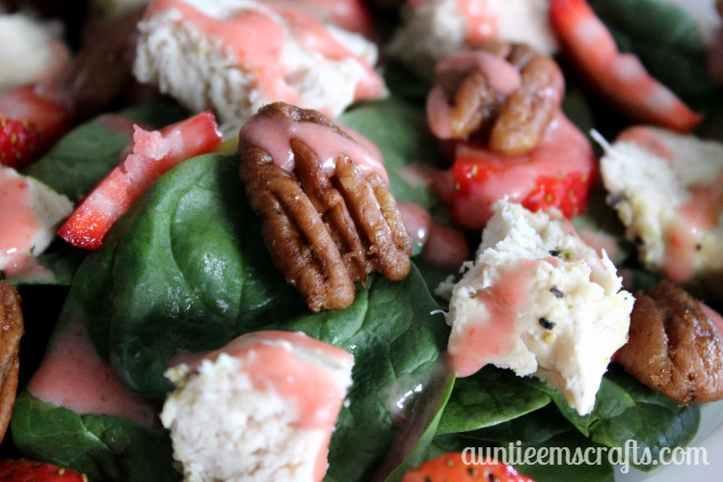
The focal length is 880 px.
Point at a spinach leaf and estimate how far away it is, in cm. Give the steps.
Pixel: (181, 274)
Edges: (114, 364), (237, 156)
Size in pixels = √((237 - 114)² + (364 - 156)²) = 242 px
Real size ≈ 3.4 cm
Distance = focal length · real size / size in pixels = 880 · 3.4 / 242 = 12.4 cm
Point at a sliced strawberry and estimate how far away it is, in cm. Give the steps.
Pixel: (138, 175)
Edges: (65, 239), (211, 114)
Size in pixels = √((211 - 65)² + (239 - 114)²) = 192 px
Real size ≈ 2.8 cm
Distance = focal length · real size / size in pixels = 880 · 2.8 / 192 = 12.8 cm
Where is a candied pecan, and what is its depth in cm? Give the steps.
Pixel: (324, 216)
Edges: (253, 120), (366, 280)
Size in pixels = √((366 - 253)² + (280 - 120)²) = 196 px
Real size ≈ 2.7 cm
Distance = focal length · real size / size in pixels = 880 · 2.7 / 196 = 12.1 cm
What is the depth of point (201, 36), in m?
0.146
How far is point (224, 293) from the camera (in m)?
0.123
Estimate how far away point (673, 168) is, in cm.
15.4
